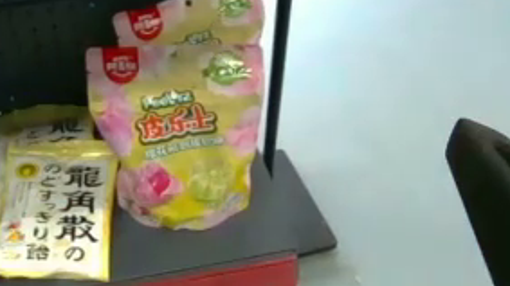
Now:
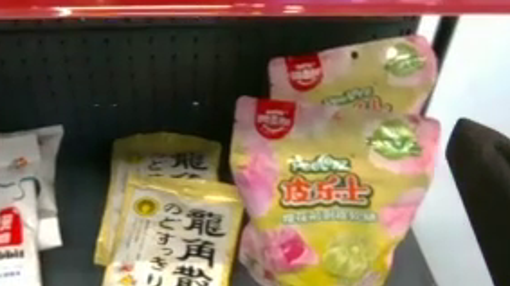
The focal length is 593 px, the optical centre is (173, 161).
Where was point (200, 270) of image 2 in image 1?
[83, 217]
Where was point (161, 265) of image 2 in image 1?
[45, 218]
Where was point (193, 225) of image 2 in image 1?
[72, 180]
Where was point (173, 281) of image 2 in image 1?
[59, 230]
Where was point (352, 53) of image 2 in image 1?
[186, 1]
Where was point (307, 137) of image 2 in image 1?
[152, 77]
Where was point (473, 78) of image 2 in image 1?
[338, 35]
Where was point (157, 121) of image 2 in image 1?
[31, 95]
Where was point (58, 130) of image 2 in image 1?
out of view
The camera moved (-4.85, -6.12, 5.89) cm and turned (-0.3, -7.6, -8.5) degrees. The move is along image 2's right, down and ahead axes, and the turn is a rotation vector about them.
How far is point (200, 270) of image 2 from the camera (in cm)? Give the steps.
Match in image 1: (83, 217)
Lens distortion: small
Corrected for the turn = (83, 217) rotated by (0.3, 7.6, 8.5) degrees = (155, 205)
Shift in y = 205 - 270 = -65 px
Pixels from centre = 205 - 161 = 44 px
Depth = (focal length · move down - pixels from centre · move ahead) / shift = (593 · (-6.12) - 44 · 5.89) / (-65) = (-3629.16 - 259.16) / (-65) = -3888.32 / (-65) = 59.8 cm
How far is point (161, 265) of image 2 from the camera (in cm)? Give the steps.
Match in image 1: (45, 218)
Lens distortion: small
Corrected for the turn = (45, 218) rotated by (0.3, 7.6, 8.5) degrees = (119, 200)
Shift in y = 200 - 265 = -65 px
Pixels from centre = 200 - 161 = 39 px
Depth = (focal length · move down - pixels from centre · move ahead) / shift = (593 · (-6.12) - 39 · 5.89) / (-65) = (-3629.16 - 229.71) / (-65) = -3858.87 / (-65) = 59.4 cm
